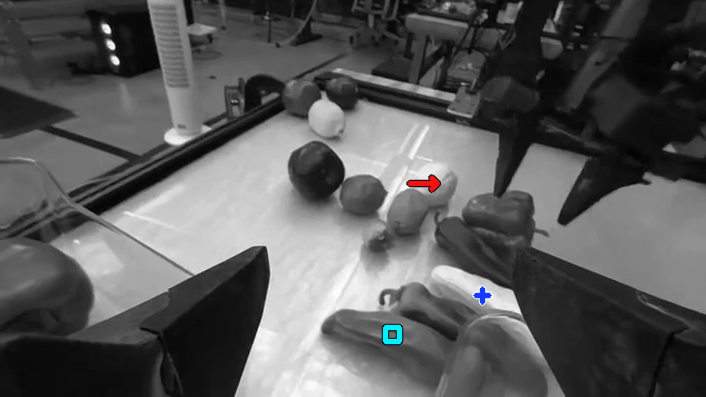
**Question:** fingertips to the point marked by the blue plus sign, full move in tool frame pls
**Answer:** 0.099 m to the right; 0.126 m down; 0.167 m forward

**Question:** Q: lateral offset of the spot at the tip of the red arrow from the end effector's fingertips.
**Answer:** 0.088 m to the right

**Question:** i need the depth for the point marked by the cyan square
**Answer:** About 0.264 m

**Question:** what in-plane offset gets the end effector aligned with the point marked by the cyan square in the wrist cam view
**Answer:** 0.016 m to the right; 0.127 m down

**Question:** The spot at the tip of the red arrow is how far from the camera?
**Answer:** About 0.438 m

